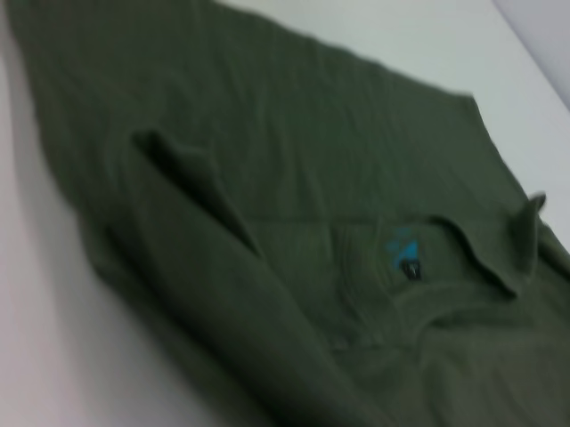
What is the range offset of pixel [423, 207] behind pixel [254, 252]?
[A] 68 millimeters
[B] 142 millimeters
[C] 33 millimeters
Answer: [B]
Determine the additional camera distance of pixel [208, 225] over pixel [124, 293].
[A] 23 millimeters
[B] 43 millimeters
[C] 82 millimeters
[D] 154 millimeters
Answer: [B]
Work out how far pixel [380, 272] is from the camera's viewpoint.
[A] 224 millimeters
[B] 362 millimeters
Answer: [B]
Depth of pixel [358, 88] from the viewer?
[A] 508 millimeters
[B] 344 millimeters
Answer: [A]
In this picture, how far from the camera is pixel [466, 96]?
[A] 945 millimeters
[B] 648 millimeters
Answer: [B]
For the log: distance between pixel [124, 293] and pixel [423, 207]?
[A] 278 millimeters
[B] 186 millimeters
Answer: [A]
